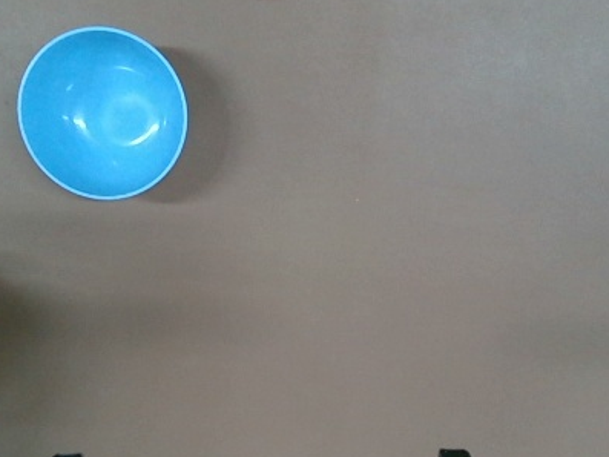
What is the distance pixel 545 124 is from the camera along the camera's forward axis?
524mm

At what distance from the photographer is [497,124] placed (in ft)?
1.719

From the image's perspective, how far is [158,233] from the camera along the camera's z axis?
21.31 inches

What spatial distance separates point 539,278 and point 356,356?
0.605 ft

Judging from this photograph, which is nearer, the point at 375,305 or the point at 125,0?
the point at 125,0

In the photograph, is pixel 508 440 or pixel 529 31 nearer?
pixel 529 31

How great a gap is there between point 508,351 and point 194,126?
359 millimetres

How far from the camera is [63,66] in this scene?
0.476 meters

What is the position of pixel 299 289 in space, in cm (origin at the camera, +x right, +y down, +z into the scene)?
(-0.4, 5.6, 55.1)

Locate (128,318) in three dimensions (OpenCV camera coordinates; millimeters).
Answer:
(-166, 84, 556)

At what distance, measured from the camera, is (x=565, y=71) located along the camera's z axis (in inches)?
20.30

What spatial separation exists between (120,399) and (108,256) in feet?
0.465

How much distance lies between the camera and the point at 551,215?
1.768ft

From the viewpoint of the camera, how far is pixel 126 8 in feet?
1.660

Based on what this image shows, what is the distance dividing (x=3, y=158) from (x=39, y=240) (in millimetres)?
78

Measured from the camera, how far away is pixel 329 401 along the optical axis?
1.873ft

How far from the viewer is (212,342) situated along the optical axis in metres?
0.560

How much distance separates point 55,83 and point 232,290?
9.12 inches

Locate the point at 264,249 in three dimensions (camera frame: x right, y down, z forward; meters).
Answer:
(-0.037, 0.019, 0.544)

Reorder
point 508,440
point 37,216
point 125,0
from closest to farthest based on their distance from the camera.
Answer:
1. point 125,0
2. point 37,216
3. point 508,440

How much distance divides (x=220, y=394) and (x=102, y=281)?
0.155 m

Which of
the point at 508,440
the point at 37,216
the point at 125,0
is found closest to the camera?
the point at 125,0

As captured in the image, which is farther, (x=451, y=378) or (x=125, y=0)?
(x=451, y=378)
